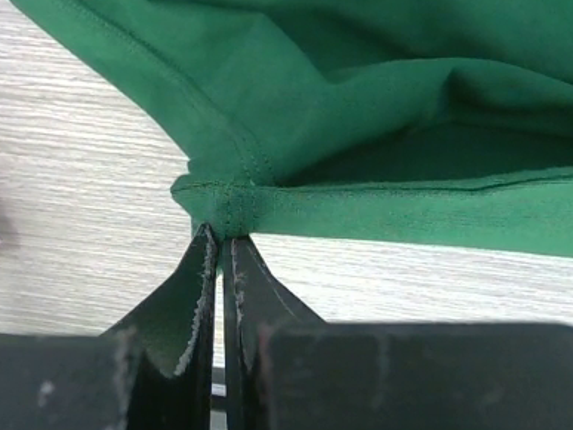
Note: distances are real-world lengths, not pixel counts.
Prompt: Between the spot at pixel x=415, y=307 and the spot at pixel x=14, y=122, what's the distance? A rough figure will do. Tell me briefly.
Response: 22 centimetres or so.

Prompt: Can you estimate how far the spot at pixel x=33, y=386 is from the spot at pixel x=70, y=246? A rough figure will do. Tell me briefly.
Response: Close to 29 centimetres.

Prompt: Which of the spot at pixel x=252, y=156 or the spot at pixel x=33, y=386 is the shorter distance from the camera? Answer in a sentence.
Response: That would be the spot at pixel x=33, y=386.

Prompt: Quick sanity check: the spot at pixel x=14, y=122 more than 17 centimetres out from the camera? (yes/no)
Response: Yes.

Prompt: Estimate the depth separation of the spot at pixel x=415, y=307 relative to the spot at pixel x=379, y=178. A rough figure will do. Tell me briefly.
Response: Looks like 8 centimetres.

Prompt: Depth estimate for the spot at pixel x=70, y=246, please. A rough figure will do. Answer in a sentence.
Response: The depth is 30 centimetres.

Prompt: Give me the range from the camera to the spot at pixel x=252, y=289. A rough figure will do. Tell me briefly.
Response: 10 centimetres.

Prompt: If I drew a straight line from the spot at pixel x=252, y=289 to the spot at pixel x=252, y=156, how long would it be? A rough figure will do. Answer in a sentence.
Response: I get 12 centimetres.

